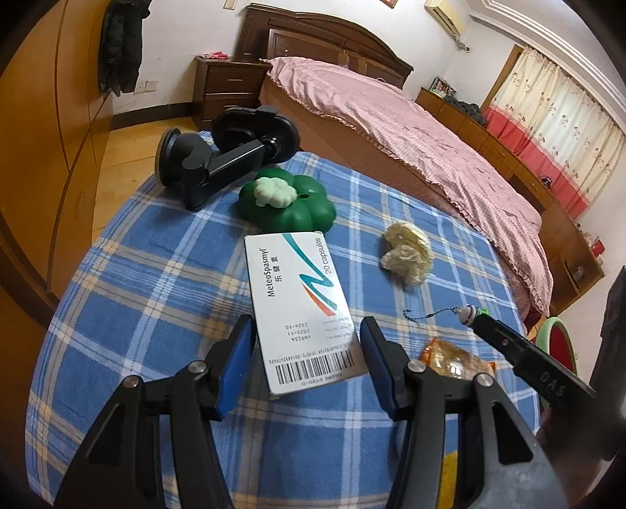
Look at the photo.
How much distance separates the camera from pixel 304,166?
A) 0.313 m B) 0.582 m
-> A
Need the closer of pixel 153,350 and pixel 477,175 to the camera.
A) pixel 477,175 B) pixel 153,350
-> B
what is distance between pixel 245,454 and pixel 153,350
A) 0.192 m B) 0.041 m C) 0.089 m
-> C
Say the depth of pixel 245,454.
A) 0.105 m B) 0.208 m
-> A
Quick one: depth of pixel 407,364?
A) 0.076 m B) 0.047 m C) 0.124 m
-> A
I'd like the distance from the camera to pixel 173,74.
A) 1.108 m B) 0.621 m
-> A
